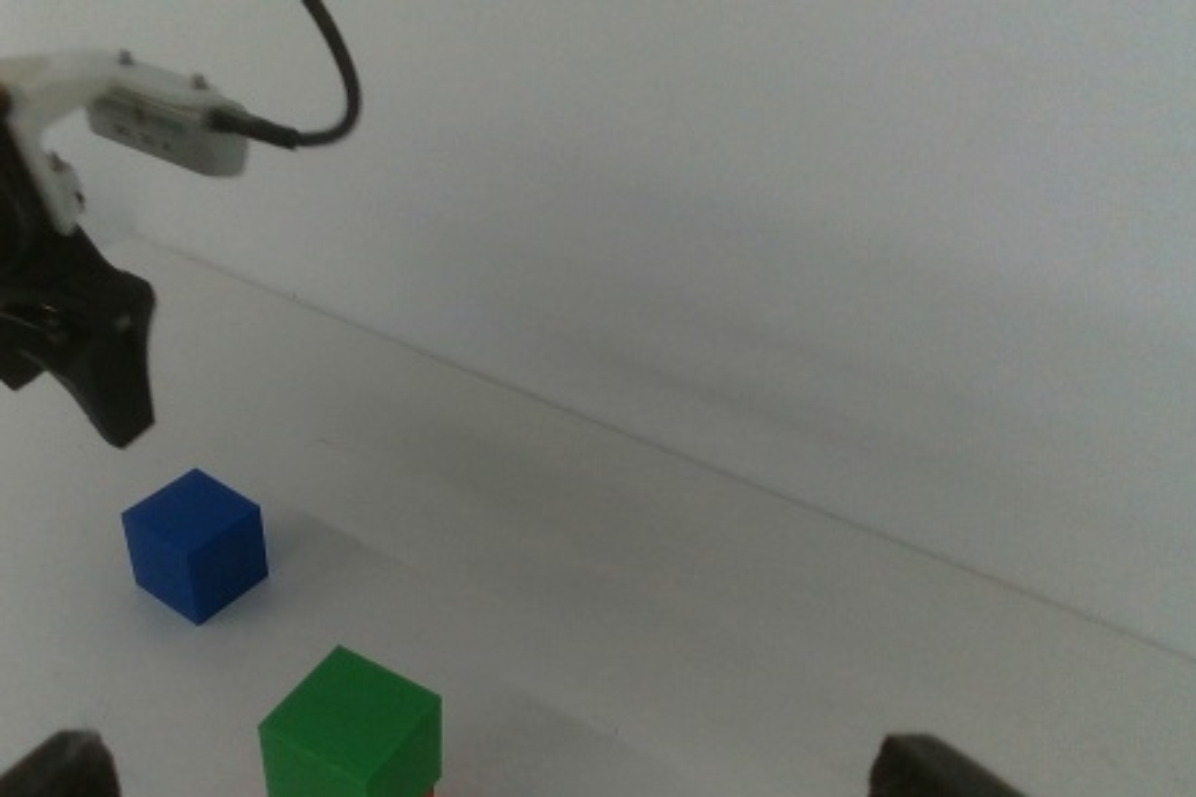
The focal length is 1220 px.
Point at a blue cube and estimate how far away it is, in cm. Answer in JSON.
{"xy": [196, 527], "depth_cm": 61.0}
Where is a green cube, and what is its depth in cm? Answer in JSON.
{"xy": [353, 730], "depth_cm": 44.8}
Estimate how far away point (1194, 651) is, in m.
0.621
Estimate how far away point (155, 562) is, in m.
0.624
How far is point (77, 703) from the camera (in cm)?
59.7
